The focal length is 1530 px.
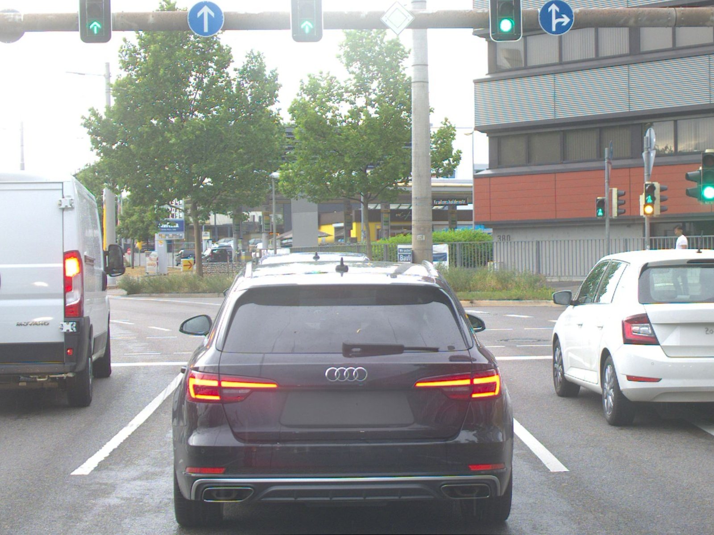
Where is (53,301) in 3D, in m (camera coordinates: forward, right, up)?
(13.81, -2.73, -0.31)

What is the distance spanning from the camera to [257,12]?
25147mm

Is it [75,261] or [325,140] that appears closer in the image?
[75,261]

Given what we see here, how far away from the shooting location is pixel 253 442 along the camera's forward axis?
727 cm

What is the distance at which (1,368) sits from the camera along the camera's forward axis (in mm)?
13699

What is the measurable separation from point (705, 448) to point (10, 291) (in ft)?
20.5

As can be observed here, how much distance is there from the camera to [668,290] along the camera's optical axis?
12278 millimetres

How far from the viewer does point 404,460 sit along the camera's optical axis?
7.29 m

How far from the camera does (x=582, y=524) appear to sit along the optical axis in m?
7.51

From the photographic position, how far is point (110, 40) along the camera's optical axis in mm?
24835

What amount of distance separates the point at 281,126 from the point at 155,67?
197 inches

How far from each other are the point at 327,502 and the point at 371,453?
0.31 m

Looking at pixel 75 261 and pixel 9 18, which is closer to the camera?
pixel 75 261

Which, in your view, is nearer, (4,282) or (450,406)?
(450,406)

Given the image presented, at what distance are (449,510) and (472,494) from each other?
0.14m

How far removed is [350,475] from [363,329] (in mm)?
692

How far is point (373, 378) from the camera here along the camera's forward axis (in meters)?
7.29

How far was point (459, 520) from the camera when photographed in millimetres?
7325

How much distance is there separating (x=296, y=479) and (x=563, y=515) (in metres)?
1.81

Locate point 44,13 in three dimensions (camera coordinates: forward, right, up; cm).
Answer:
(2516, -513, 416)

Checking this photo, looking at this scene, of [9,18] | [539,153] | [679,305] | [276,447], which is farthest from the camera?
[539,153]

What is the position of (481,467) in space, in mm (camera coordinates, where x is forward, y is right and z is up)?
(7221, 589, -938)

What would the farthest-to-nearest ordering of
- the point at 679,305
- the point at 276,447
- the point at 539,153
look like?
1. the point at 539,153
2. the point at 679,305
3. the point at 276,447
